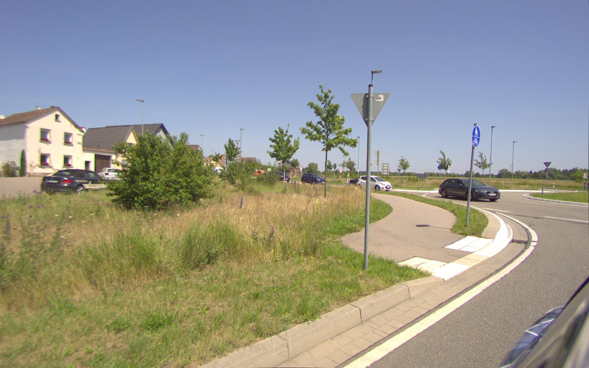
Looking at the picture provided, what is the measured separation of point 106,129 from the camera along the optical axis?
169ft

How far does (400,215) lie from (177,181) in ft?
27.0

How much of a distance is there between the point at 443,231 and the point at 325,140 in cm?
903

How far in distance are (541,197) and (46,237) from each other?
25783 mm

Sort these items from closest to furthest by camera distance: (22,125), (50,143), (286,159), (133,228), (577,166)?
1. (133,228)
2. (286,159)
3. (22,125)
4. (50,143)
5. (577,166)

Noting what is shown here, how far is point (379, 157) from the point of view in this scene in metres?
28.9

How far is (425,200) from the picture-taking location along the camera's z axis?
18.3 meters

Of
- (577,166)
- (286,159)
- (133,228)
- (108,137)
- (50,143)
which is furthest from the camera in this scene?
(577,166)

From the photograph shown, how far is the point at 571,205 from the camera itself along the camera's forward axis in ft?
52.8

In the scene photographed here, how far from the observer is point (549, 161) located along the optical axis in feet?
133

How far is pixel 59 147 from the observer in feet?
120

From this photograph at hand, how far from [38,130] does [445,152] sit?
69.6 metres

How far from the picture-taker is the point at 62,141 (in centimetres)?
3687

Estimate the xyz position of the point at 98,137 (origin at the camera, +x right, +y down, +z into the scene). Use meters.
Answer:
(-32.01, -6.82, 50.75)

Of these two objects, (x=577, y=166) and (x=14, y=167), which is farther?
(x=577, y=166)

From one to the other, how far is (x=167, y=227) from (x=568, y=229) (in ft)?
35.3

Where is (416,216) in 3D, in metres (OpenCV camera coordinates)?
(4.84, 1.31, 11.70)

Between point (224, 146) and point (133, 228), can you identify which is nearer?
point (133, 228)

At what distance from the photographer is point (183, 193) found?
361 inches

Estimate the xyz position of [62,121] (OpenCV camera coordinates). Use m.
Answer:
(-27.57, -6.88, 36.81)

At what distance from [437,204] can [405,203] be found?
5.27 feet

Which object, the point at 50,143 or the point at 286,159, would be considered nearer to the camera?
the point at 286,159

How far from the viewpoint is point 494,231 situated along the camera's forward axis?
7772 mm
